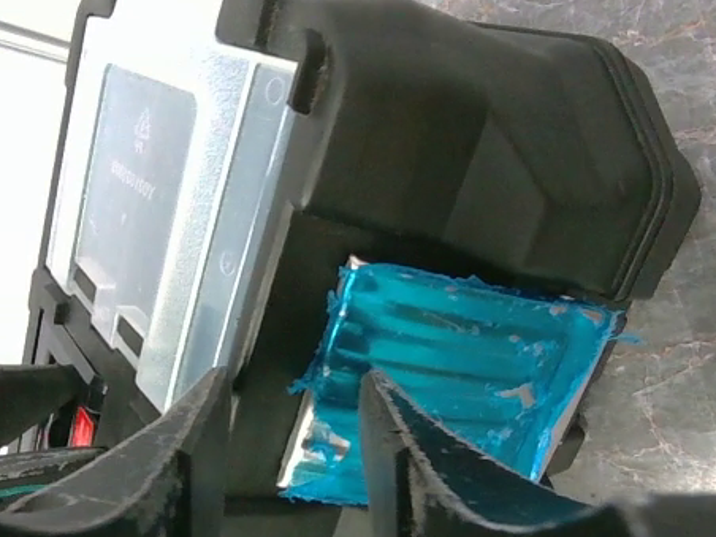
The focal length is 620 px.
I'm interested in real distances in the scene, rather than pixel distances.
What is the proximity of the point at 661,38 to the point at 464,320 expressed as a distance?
205 millimetres

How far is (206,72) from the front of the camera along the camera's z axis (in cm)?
16.3

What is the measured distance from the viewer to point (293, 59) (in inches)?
5.45

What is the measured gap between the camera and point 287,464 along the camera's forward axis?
0.16 metres

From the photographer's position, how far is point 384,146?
140 millimetres

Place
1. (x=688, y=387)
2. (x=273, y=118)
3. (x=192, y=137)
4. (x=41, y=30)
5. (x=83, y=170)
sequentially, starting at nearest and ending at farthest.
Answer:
(x=273, y=118), (x=192, y=137), (x=83, y=170), (x=688, y=387), (x=41, y=30)

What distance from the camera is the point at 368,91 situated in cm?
13.4

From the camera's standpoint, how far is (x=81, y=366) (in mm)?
219

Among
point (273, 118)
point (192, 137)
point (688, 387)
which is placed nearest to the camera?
point (273, 118)

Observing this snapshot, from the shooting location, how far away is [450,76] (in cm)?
14.4

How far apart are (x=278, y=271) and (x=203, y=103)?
53 millimetres

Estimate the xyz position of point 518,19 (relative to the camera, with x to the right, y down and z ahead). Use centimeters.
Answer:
(8.4, -13.0, 34.3)

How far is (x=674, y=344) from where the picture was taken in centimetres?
27.7

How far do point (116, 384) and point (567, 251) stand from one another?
14.4 centimetres

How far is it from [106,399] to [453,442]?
0.480ft

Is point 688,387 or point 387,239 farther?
point 688,387

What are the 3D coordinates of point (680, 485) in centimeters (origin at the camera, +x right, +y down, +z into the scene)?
(13.7, 9.3, 27.0)

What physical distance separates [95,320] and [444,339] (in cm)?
12.7

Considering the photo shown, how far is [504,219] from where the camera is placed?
157mm

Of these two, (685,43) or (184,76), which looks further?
(685,43)

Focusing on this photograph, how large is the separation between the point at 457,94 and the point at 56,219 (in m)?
0.18

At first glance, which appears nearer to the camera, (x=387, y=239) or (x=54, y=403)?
(x=387, y=239)

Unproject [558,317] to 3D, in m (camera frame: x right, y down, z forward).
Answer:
(0.053, 0.013, 0.169)
